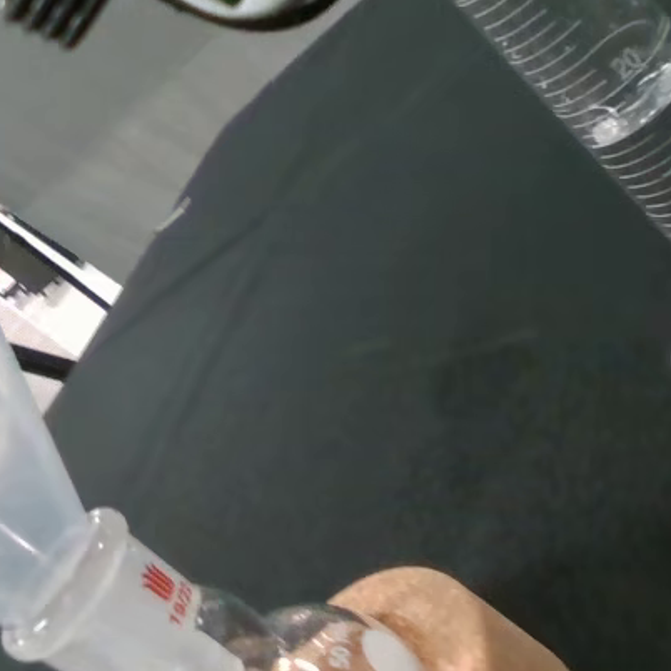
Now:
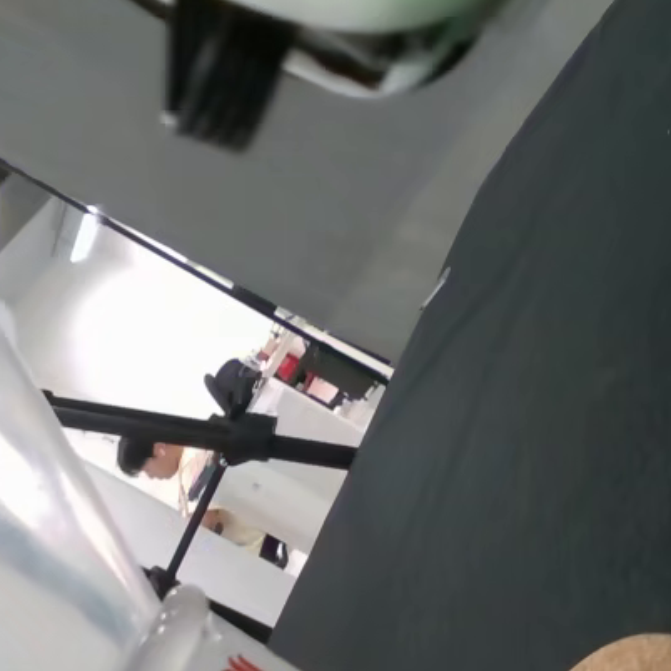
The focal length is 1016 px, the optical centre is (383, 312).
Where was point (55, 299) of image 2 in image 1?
out of view
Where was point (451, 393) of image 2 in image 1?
[193, 326]
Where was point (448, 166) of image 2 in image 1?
[184, 79]
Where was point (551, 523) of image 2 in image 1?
[300, 464]
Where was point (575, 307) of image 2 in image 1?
[330, 277]
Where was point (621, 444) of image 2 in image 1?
[370, 409]
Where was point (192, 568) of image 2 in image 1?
out of view
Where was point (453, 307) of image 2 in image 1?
[195, 240]
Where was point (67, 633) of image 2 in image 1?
[37, 539]
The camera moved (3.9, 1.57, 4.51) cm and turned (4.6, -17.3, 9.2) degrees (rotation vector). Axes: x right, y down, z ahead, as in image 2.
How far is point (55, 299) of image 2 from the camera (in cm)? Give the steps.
Match in image 1: out of view, so can't triangulate
Depth by eye ≈ 554.3 cm
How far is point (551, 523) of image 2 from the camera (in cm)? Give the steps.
Match in image 1: (300, 464)
Lens distortion: small
With the camera's turn undone = (300, 464) rotated by (-4.6, 17.3, -9.2) degrees = (644, 540)
Disparity in x = 644 − 551 = 93 px
Pixels from centre = 644 − 383 = 261 px
Depth = (focal length × move right − pixels from centre × move ahead) ÷ disparity = (1016 × 3.9 − 261 × 4.51) ÷ 93 = (3962.4 − 1177.11) ÷ 93 = 2785.29 ÷ 93 = 29.9 cm
